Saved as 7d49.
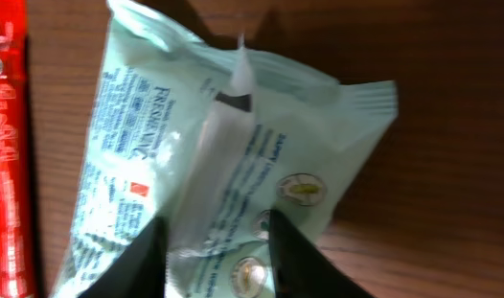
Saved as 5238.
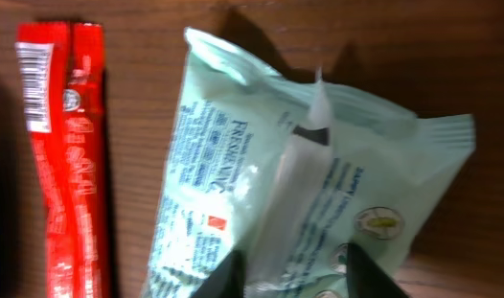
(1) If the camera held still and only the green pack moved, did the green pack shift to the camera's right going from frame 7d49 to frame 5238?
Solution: Yes
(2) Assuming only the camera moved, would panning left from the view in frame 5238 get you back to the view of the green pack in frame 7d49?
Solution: No
